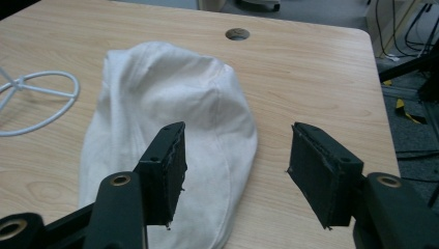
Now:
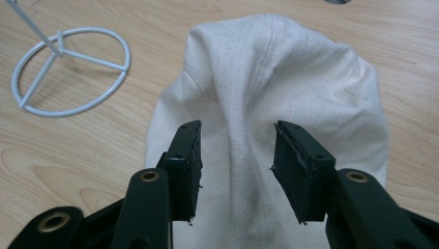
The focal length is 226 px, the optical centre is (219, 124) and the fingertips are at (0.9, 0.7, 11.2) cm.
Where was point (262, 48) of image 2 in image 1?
[138, 56]
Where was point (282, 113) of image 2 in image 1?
[161, 96]
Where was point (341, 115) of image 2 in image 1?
[198, 93]
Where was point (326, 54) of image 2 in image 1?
[193, 61]
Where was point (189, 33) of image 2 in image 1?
[105, 57]
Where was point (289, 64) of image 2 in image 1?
[163, 66]
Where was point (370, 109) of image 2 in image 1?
[219, 89]
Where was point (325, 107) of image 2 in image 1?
[188, 89]
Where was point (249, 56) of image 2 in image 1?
[126, 59]
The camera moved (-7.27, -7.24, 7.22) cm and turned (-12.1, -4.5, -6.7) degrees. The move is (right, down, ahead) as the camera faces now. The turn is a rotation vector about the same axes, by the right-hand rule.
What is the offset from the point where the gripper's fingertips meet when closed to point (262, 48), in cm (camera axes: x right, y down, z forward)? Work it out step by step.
Same point in image 1: (138, 56)
Lens distortion: small
Without the rotation = (138, 56) rotated by (12.1, 4.5, 6.7) degrees = (163, -7)
Shift in x = 163 - 262 = -99 px
Pixels from centre = 163 - 219 = -56 px
Depth = (focal length * move right - pixels from centre * move ahead) / shift = (226 * (-7.27) - (-56) * 7.22) / (-99) = (-1643.02 - (-404.32)) / (-99) = -1238.7 / (-99) = 12.5 cm
Right of the camera = (x - centre x) * depth / focal length = (262 - 219) * 12.5 / 226 = 2.4 cm
Down from the camera = (y - centre y) * depth / focal length = (48 - 124) * 12.5 / 226 = -4.2 cm
From the fingertips = (right, down, depth) - fingertips = (2.4, -4.2, 12.5) - (0.9, 0.7, 11.2) = (1.5, -4.9, 1.3) cm
Between the fingers? no
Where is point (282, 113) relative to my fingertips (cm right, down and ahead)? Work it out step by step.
Same point in image 1: (161, 96)
Lens distortion: small
Without the rotation = (161, 96) rotated by (12.1, 4.5, 6.7) degrees = (184, 41)
Shift in x = 184 - 282 = -98 px
Pixels from centre = 184 - 219 = -35 px
Depth = (focal length * move right - pixels from centre * move ahead) / shift = (226 * (-7.27) - (-35) * 7.22) / (-98) = (-1643.02 - (-252.7)) / (-98) = -1390.32 / (-98) = 14.2 cm
Right of the camera = (x - centre x) * depth / focal length = (282 - 219) * 14.2 / 226 = 4.0 cm
Down from the camera = (y - centre y) * depth / focal length = (113 - 124) * 14.2 / 226 = -0.7 cm
From the fingertips = (right, down, depth) - fingertips = (4.0, -0.7, 14.2) - (0.9, 0.7, 11.2) = (3.1, -1.4, 3.0) cm
Between the fingers? no
